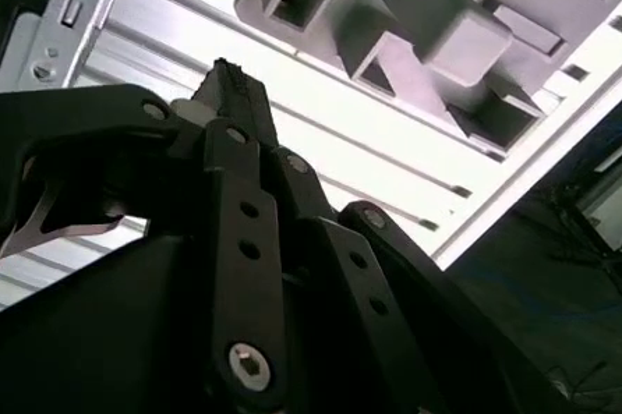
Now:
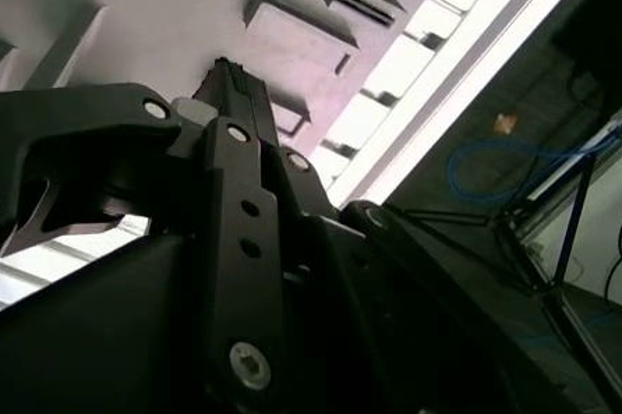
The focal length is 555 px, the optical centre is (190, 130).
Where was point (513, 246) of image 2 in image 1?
[576, 217]
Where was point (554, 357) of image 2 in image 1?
[599, 333]
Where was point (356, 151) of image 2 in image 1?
[585, 73]
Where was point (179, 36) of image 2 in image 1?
out of view
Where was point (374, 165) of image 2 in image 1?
[598, 86]
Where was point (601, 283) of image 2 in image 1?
out of view
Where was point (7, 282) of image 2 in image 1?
hidden
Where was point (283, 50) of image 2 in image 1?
out of view
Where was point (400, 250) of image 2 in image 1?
on the gripper
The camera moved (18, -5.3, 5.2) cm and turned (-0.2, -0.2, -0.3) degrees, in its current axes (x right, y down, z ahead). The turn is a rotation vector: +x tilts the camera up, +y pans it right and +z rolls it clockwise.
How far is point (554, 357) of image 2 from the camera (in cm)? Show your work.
In image 1: (599, 333)
Lens distortion: small
With the camera's turn undone = (599, 333) rotated by (0.2, 0.2, 0.3) degrees = (600, 333)
Shift in x = 600 - 554 = 46 px
Pixels from centre = 600 - 190 = 410 px
Depth = (focal length · move right - pixels from centre · move ahead) / shift = (555 · 18 - 410 · 5.2) / 46 = (9990 - 2132) / 46 = 7858 / 46 = 170.8 cm
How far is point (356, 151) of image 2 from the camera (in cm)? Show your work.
In image 1: (585, 73)
Lens distortion: small
With the camera's turn undone = (585, 73) rotated by (0.2, 0.2, 0.3) degrees = (588, 73)
Shift in x = 588 - 356 = 232 px
Pixels from centre = 588 - 190 = 398 px
Depth = (focal length · move right - pixels from centre · move ahead) / shift = (555 · 18 - 398 · 5.2) / 232 = (9990 - 2069.6) / 232 = 7920.4 / 232 = 34.1 cm
